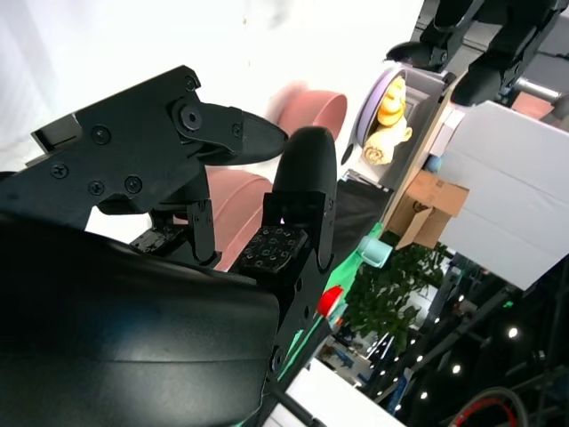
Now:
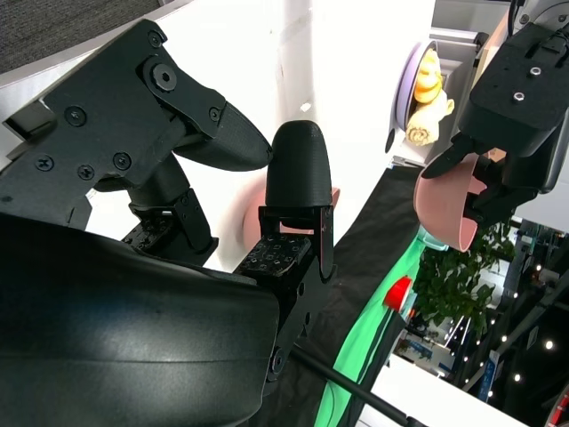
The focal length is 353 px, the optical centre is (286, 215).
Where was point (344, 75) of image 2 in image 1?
[313, 81]
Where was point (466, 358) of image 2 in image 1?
[383, 372]
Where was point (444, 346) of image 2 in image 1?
[366, 358]
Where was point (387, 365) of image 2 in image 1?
[307, 368]
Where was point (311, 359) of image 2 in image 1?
hidden
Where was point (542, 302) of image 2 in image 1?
[458, 329]
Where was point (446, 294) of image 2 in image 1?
[376, 309]
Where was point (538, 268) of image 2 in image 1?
[460, 298]
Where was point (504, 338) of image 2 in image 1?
[420, 358]
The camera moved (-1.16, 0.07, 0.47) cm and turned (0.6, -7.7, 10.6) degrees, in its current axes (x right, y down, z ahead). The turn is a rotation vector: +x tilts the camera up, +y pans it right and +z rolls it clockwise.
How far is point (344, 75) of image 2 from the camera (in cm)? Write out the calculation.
In image 1: (313, 81)
Lens distortion: small
Without the rotation = (313, 81) rotated by (-0.6, 7.7, -10.6) degrees = (336, 76)
Disparity in x = 336 - 344 = -8 px, too small to triangulate
Depth by eye ≈ 46.6 cm
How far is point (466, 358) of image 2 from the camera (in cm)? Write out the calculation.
In image 1: (383, 372)
Lens distortion: small
Without the rotation = (383, 372) rotated by (-0.6, 7.7, -10.6) degrees = (467, 359)
Disparity in x = 467 - 466 = 1 px, too small to triangulate
Depth by eye ≈ 517.7 cm
